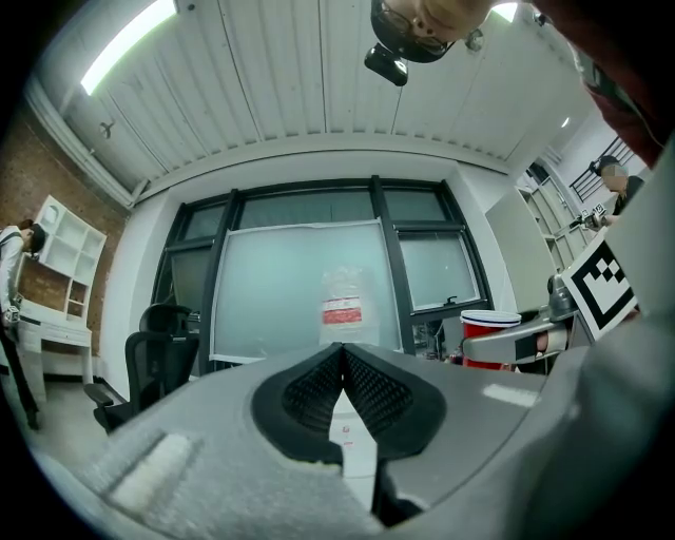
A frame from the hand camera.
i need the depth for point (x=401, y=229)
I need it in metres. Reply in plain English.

Roughly 1.37 m from the viewpoint.

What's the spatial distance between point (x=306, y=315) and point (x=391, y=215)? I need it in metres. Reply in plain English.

Approximately 1.32 m.

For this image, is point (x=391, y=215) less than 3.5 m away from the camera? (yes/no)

yes

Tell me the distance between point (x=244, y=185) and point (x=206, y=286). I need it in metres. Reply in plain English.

I get 1.19 m.

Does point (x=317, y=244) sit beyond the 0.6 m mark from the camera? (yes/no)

yes

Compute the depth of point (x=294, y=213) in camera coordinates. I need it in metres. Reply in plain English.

Approximately 1.64 m.

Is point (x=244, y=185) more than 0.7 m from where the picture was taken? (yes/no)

yes

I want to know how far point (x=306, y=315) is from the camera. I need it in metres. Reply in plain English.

Looks like 1.21 m.

